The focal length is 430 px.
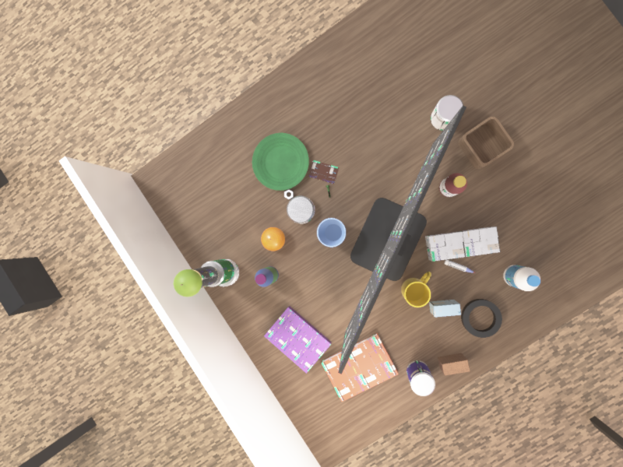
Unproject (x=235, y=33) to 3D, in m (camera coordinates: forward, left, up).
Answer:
(2.286, 0.403, 1.059)

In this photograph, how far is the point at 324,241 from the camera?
127.7cm

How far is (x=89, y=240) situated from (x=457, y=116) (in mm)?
2164

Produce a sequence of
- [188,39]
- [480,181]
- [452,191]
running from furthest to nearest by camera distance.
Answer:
1. [188,39]
2. [480,181]
3. [452,191]

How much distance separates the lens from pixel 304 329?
1.321 meters

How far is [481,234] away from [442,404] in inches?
50.48

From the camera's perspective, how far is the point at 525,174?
4.178 ft

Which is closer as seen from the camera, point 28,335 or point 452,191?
point 452,191

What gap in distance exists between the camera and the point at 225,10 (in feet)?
7.522

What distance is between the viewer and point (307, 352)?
4.332 feet

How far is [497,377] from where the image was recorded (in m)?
2.131

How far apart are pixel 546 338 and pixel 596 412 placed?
1.370 ft

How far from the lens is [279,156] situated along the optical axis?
4.446 feet

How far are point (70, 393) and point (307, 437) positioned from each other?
67.32 inches

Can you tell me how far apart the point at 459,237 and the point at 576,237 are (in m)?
0.352

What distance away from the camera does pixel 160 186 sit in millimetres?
1405

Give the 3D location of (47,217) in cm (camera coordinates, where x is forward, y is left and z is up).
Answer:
(241.2, 147.9, 8.9)

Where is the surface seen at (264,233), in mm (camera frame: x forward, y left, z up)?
(1306, 143, -1)

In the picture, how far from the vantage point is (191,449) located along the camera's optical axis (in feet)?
7.591

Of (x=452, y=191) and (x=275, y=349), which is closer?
(x=452, y=191)

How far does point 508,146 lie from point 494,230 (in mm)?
246

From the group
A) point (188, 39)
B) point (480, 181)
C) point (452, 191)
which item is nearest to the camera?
point (452, 191)

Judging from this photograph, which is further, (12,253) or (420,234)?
(12,253)
